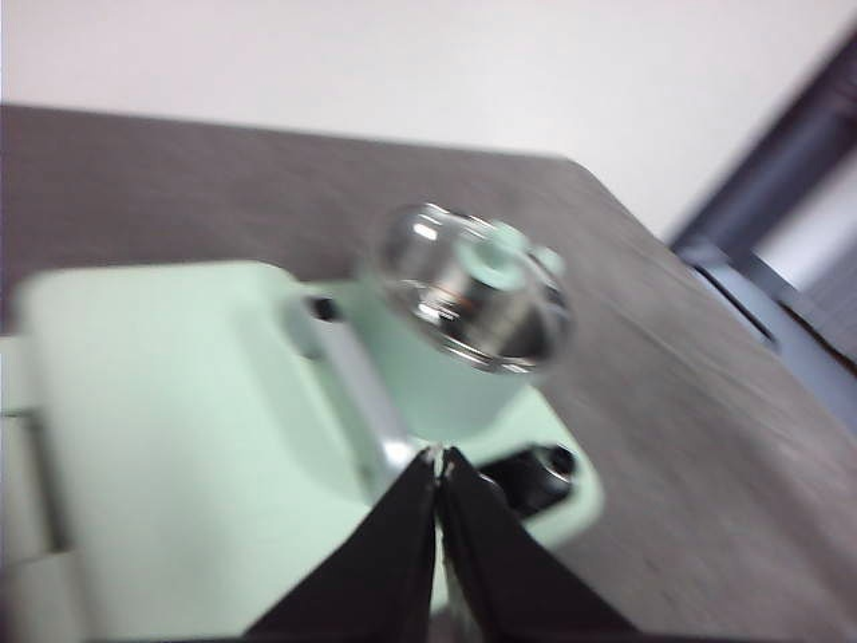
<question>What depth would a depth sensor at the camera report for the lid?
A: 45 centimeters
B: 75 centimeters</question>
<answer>A</answer>
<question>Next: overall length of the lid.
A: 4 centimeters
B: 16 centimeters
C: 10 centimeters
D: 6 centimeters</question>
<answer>B</answer>
